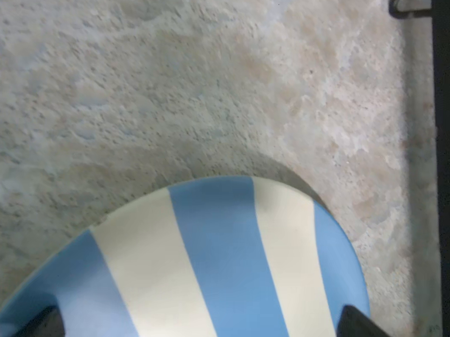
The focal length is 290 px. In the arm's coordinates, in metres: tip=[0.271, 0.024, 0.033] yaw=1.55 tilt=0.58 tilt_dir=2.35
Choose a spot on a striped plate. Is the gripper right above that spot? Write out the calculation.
Striped plate: pixel (216, 246)
Where the gripper would land: (176, 290)
Offset right in the picture ≈ 0.018 m
Offset up in the picture ≈ 0.014 m
Picture right, in the arm's axes = (cos(yaw), sin(yaw)) = (cos(1.55), sin(1.55)) = (0.021, 1.000)
Picture up, in the arm's axes = (-sin(yaw), cos(yaw)) = (-1.000, 0.021)
Move = offset right × picture right + offset up × picture up = 0.018 × (0.021, 1.000) + 0.014 × (-1.000, 0.021) = (-0.014, 0.018) m
Goal = tip + move = (0.271, 0.024) + (-0.014, 0.018) = (0.257, 0.042) m
Distance to move = √((-0.014)² + 0.018²) = 0.023 m
Lined up (within 0.02 m)? 0.023 ≥ 0.02, so no
